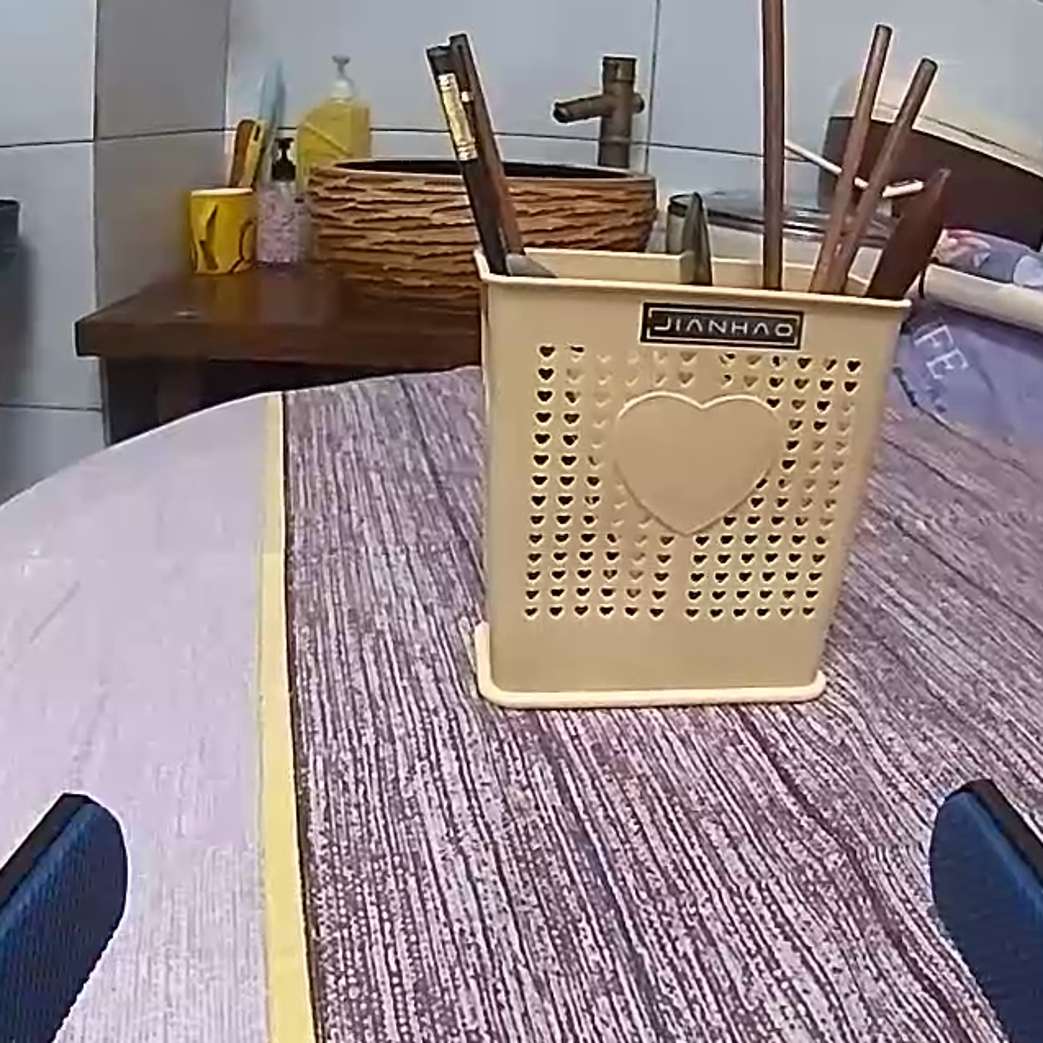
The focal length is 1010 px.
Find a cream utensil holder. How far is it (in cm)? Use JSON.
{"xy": [693, 496], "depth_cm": 33.0}
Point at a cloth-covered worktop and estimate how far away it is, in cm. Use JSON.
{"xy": [698, 963], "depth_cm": 24.3}
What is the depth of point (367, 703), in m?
0.35
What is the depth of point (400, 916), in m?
0.26
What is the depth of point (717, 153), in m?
1.29
